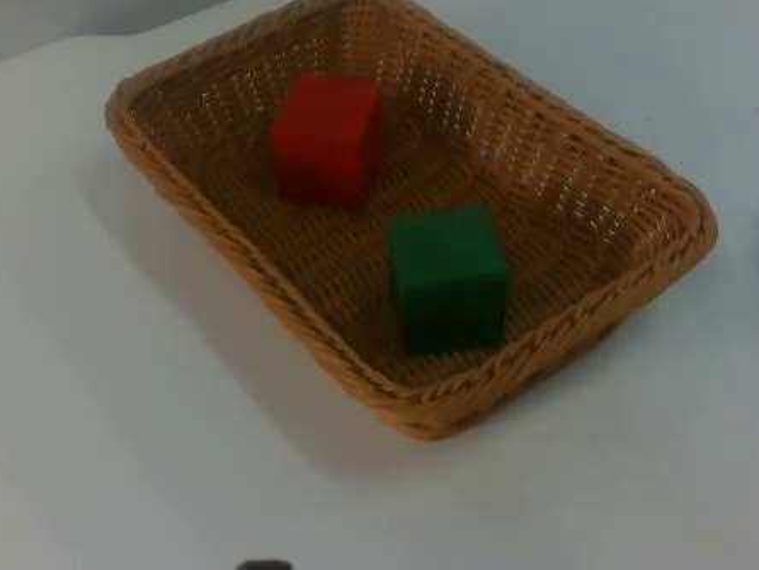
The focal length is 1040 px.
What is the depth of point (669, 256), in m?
0.46
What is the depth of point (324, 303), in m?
0.54
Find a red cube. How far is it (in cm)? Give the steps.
Location: (327, 128)
Opposite edges: (321, 202), (333, 77)
Span in the image = √((333 − 321)² + (202 − 77)²) = 126 px
Physical span ≈ 6.8 cm
Depth = focal length × physical span ÷ span in the image = 1040 × 6.8 ÷ 126 = 56.1 cm
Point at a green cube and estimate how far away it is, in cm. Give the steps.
Location: (448, 264)
Opposite edges: (441, 211), (461, 349)
Span in the image = √((461 − 441)² + (349 − 211)²) = 139 px
Physical span ≈ 6.7 cm
Depth = focal length × physical span ÷ span in the image = 1040 × 6.7 ÷ 139 = 50.1 cm
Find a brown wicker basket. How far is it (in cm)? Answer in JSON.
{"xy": [599, 227], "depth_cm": 52.9}
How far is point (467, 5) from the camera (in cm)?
72.2
